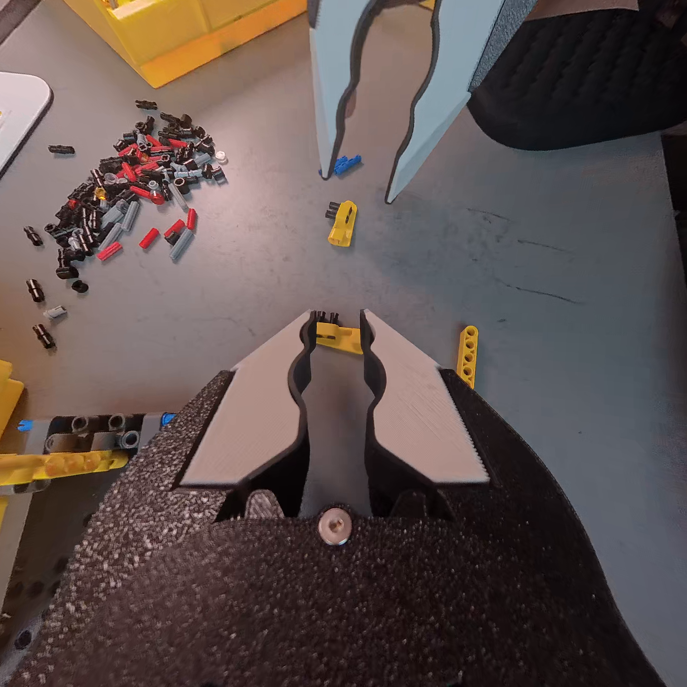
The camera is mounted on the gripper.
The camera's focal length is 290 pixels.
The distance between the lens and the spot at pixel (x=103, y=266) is 0.193 metres.
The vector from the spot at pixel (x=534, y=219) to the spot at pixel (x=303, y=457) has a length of 0.228 metres.
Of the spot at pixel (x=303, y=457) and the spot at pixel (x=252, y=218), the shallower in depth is the spot at pixel (x=303, y=457).
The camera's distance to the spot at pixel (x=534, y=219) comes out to 0.204 metres.
